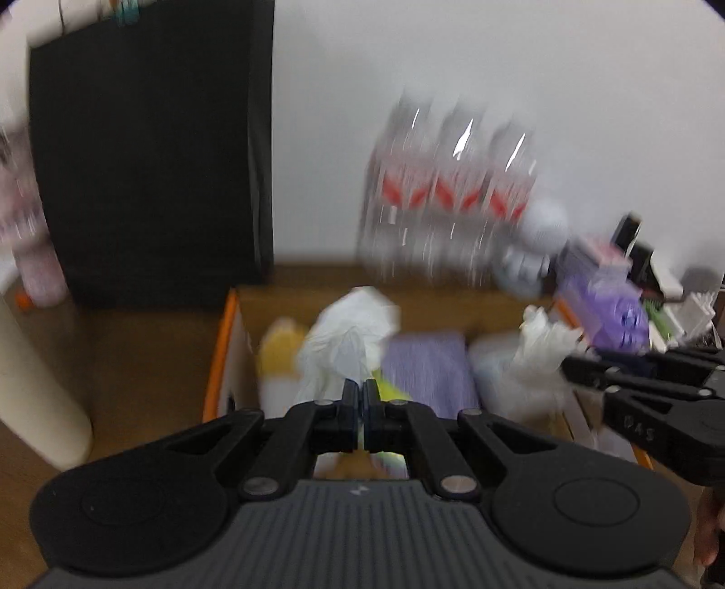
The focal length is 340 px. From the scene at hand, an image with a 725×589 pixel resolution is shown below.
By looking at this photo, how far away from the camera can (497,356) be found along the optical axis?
0.935ft

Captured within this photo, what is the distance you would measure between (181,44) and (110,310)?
0.298m

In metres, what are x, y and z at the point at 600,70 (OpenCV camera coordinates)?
(0.315, -0.307, 0.278)

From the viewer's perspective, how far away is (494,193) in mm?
348

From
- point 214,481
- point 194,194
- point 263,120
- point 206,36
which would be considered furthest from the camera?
point 263,120

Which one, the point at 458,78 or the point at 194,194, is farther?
the point at 458,78

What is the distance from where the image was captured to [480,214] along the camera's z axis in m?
0.369

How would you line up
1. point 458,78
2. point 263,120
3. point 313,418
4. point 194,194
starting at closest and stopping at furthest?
point 313,418 < point 194,194 < point 263,120 < point 458,78

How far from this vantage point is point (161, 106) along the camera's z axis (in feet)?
0.649

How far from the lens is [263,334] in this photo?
0.934 ft

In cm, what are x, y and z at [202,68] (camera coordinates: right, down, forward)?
(-11.7, -17.3, 18.4)

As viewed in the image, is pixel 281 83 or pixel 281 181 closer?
pixel 281 83

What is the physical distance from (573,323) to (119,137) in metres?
0.461

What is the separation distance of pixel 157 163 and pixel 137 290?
148 mm

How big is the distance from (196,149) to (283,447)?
0.807ft

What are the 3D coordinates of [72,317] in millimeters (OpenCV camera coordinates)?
(-353, 17, 301)

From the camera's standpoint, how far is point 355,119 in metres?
0.331

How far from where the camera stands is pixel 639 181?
1.291ft

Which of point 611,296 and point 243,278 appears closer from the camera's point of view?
point 243,278

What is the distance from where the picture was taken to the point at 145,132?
0.684 ft

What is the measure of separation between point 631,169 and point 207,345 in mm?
644

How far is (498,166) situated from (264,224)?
266 mm

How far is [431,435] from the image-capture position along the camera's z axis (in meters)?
0.082
